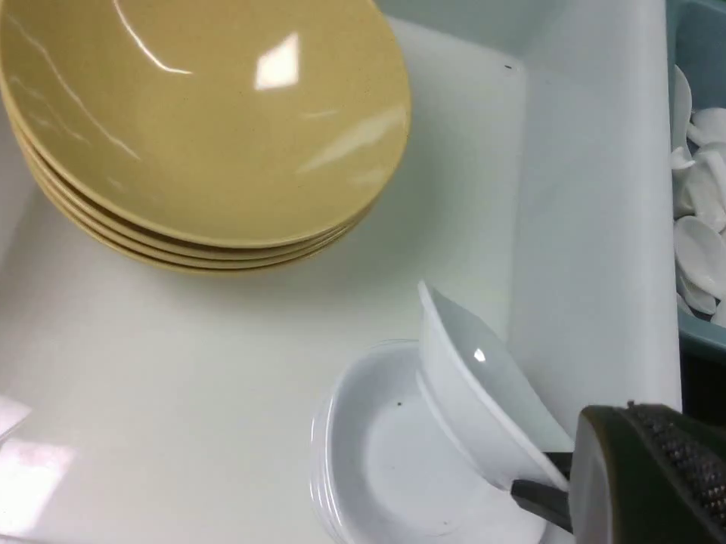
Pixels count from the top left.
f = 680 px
Q: Tell me how far into the scene the yellow bowl at (x=205, y=114) sits, measured from the camera. (Unit: cm)
A: ~43.5 cm
Q: Range to the point at (x=169, y=279) (cm)?
A: ~44.9 cm
Q: Please report the distance between the lens and the point at (x=38, y=345). (Unit: cm)
A: ~41.4 cm
